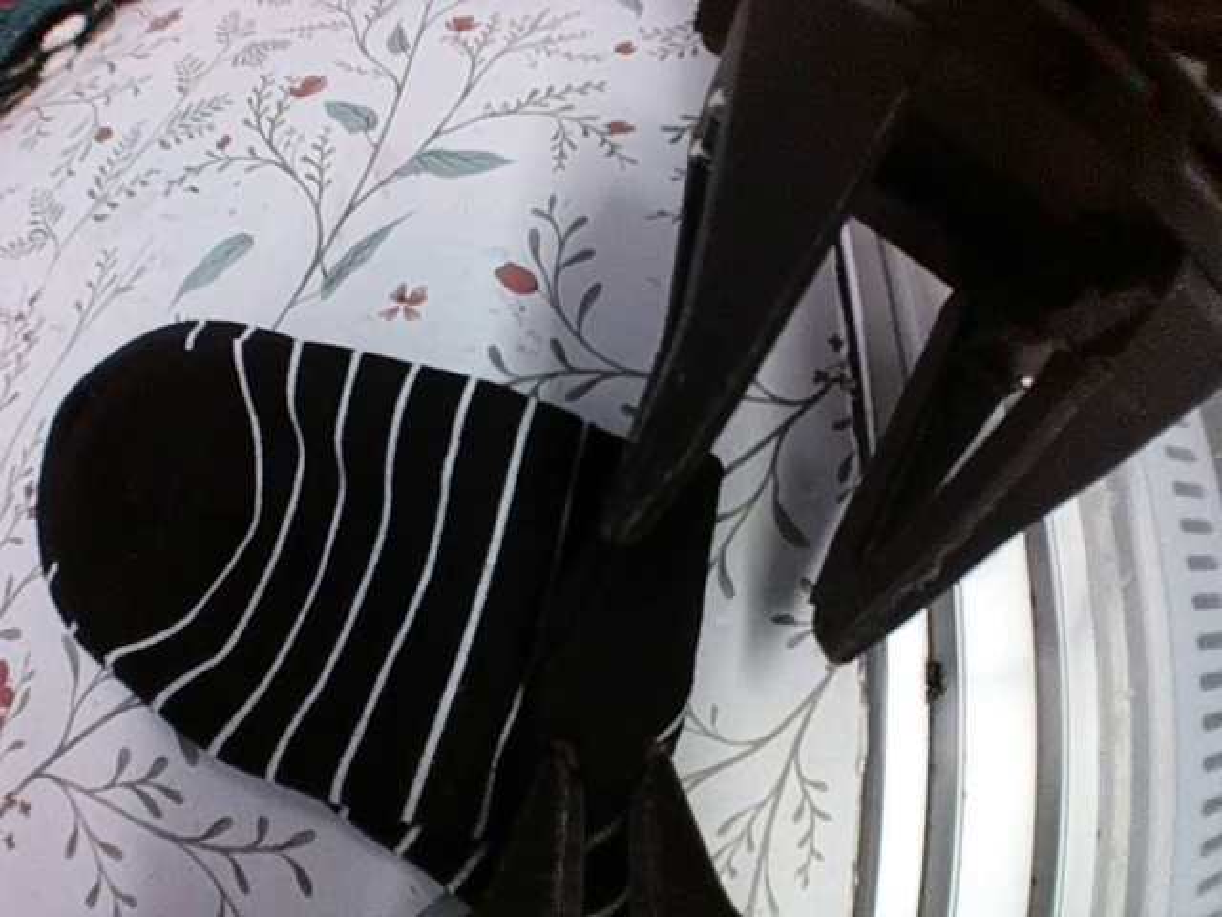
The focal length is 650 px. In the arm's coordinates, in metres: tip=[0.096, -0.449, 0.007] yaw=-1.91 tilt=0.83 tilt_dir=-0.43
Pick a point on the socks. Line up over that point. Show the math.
Socks: pixel (287, 554)
Where the gripper would land: (607, 779)
Gap right in the image ~ -0.057 m
Gap up in the image ~ 0.036 m
Image right, in the arm's axes = (cos(yaw), sin(yaw)) = (cos(-1.91), sin(-1.91)) = (-0.333, -0.943)
Image up, in the arm's axes = (-sin(yaw), cos(yaw)) = (0.943, -0.333)
Move = gap right * image right + gap up * image up = -0.057 * (-0.333, -0.943) + 0.036 * (0.943, -0.333) = (0.053, 0.042) m
Goal = tip + move = (0.096, -0.449) + (0.053, 0.042) = (0.149, -0.407) m
Distance to move = sqrt(0.053**2 + 0.042**2) = 0.068 m
Lined up before the move (within 0.02 m)? 0.068 >= 0.02, so no
